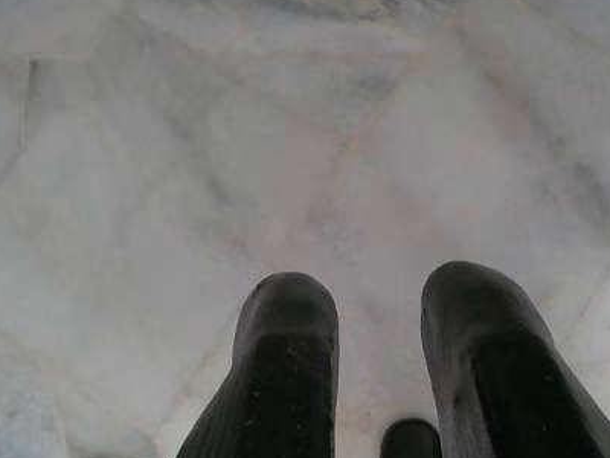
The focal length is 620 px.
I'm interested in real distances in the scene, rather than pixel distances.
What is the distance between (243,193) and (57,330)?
0.246 metres

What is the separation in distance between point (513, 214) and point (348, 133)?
0.195 metres

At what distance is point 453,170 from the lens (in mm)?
659

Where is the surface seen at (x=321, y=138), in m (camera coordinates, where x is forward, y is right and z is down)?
(0.679, 0.018, -0.097)

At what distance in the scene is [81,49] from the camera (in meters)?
0.728

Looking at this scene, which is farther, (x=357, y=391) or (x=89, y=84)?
(x=89, y=84)

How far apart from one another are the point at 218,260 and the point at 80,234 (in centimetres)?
15.6

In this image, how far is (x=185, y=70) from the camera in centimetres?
71.0

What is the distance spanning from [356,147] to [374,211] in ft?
0.239

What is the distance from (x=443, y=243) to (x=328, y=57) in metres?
0.240

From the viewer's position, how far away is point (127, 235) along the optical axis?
682 mm

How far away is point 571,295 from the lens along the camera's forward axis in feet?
2.052

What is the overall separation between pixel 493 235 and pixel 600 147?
150mm

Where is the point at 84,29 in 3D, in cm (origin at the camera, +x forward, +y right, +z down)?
(73.3, -24.9, -22.5)

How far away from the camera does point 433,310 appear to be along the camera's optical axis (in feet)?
0.307

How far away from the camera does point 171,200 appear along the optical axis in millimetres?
684

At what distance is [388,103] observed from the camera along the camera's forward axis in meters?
0.679

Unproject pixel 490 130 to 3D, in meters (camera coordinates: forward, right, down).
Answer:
(0.663, 0.199, -0.105)

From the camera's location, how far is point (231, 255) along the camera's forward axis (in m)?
0.666
